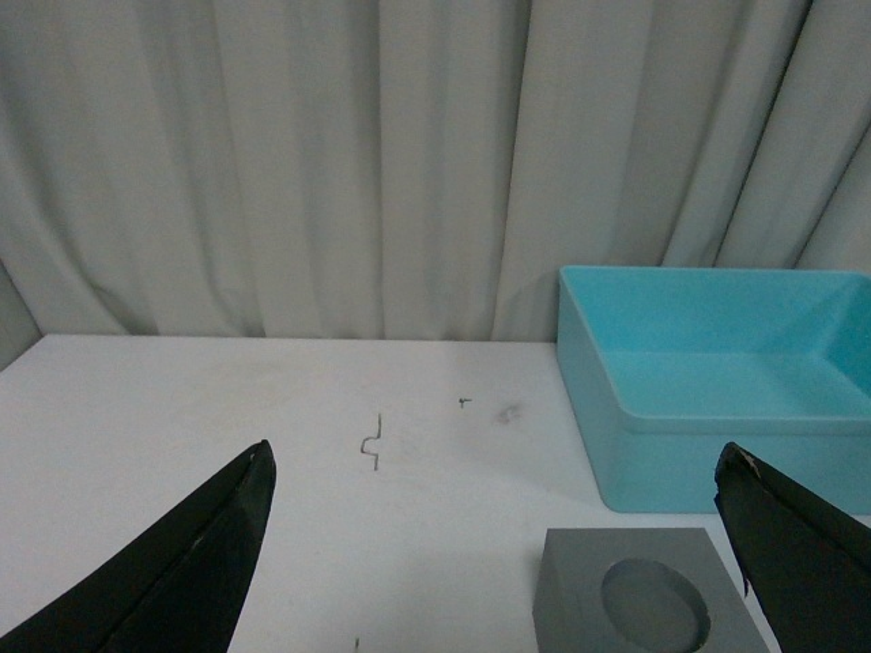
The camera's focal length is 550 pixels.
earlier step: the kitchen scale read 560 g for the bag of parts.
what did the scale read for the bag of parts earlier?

the scale read 560 g for the bag of parts.

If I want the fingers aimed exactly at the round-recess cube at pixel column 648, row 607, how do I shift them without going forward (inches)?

3.9 in to the right, 7.4 in down

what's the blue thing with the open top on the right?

an empty plastic tub

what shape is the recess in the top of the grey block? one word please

round

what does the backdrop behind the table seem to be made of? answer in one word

fabric

